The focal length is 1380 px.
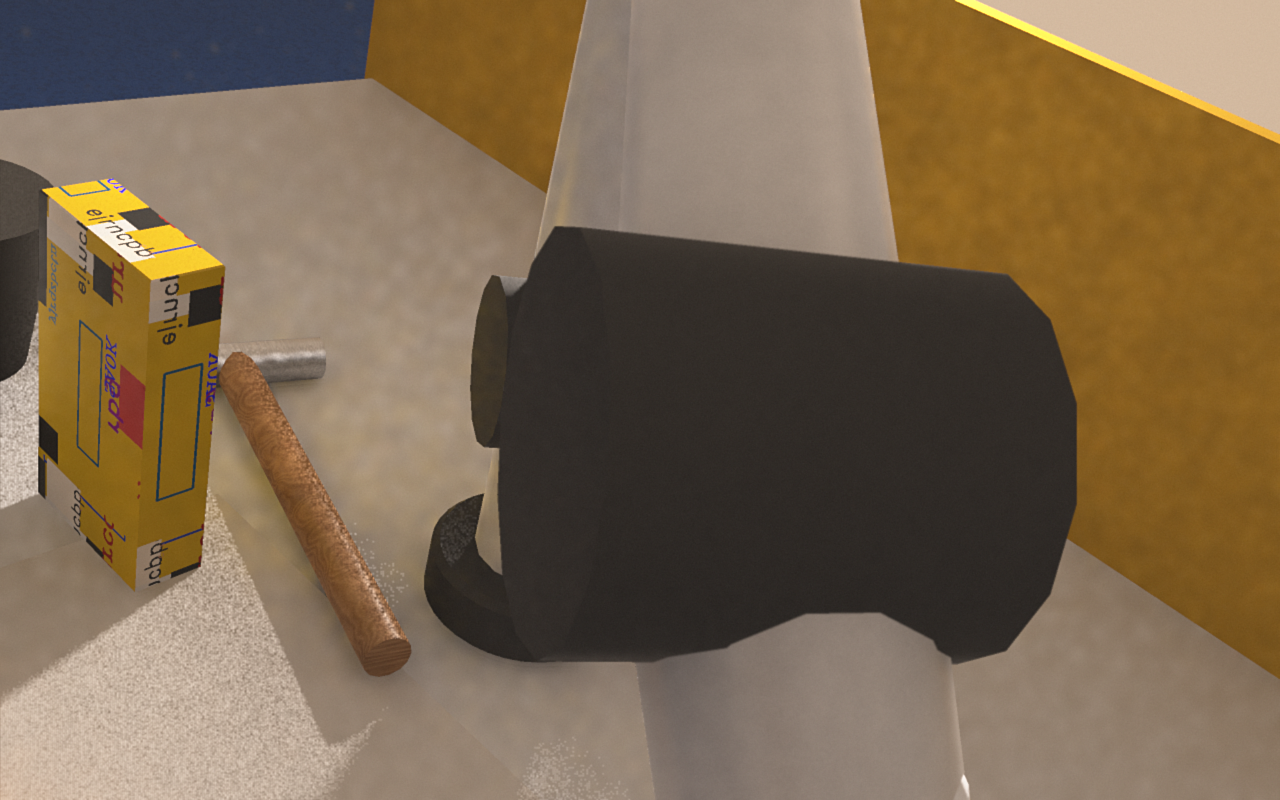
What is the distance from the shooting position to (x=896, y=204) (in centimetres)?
96.4

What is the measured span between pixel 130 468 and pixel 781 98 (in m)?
0.453

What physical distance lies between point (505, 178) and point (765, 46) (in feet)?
3.028

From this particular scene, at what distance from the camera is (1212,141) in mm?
803

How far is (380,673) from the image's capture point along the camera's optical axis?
67.5 cm

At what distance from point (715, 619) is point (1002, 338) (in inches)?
2.97

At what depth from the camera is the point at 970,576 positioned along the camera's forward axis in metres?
0.252

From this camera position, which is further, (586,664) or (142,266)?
(586,664)

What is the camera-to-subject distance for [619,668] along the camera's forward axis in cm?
72.2

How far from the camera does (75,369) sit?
665mm

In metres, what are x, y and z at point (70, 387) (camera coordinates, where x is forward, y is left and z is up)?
(0.674, 0.279, 0.006)

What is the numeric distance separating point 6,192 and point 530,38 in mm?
517

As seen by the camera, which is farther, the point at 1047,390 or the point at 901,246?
the point at 901,246

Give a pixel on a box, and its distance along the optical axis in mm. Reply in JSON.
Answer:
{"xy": [126, 378], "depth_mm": 633}

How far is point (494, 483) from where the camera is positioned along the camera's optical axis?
695 millimetres

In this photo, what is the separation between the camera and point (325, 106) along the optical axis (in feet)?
4.158

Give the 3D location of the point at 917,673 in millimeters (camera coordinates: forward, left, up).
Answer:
(260, -52, -52)

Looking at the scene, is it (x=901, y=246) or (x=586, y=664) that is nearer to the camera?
(x=586, y=664)
